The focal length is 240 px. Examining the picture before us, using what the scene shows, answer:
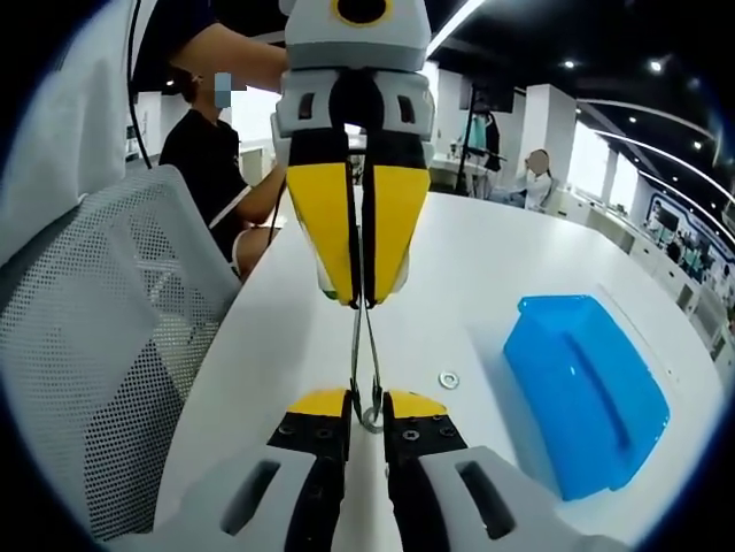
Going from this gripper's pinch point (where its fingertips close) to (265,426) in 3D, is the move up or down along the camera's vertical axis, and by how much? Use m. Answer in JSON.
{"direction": "down", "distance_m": 0.029}

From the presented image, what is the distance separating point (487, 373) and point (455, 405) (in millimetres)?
44

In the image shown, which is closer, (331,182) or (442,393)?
(331,182)

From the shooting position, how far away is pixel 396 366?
0.174m

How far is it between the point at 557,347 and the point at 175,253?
320 mm

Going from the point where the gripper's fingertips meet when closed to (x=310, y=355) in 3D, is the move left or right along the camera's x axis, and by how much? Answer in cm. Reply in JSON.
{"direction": "left", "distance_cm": 4.9}

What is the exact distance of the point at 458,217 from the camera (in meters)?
0.485

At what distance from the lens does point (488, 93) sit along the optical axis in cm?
124.8

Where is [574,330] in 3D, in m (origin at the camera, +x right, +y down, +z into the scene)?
(0.223, 0.053, 0.191)

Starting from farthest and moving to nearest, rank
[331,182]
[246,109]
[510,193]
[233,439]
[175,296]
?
1. [246,109]
2. [510,193]
3. [175,296]
4. [233,439]
5. [331,182]

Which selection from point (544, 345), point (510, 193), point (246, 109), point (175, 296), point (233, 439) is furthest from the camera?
point (246, 109)

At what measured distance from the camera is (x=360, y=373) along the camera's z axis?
0.167 meters

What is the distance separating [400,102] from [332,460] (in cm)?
14.5

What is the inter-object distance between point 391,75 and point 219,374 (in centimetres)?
22.8

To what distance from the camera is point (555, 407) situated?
11.2 centimetres

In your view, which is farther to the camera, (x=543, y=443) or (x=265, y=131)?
(x=265, y=131)

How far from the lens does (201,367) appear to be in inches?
5.83

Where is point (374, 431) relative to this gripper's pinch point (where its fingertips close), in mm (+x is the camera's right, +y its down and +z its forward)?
(-1, 30, 4)

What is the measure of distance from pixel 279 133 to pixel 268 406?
0.156m

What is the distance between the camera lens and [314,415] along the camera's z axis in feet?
0.262

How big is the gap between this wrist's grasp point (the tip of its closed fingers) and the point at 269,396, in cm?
7.6

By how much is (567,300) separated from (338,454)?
0.231 metres

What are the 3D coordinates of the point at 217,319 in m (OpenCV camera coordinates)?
(-0.158, 0.039, 0.216)

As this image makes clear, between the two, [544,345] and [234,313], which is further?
[234,313]

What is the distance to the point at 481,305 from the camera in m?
0.242

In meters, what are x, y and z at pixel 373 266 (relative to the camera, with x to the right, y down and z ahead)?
(0.001, -0.005, 0.075)

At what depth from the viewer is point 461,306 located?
0.781 ft
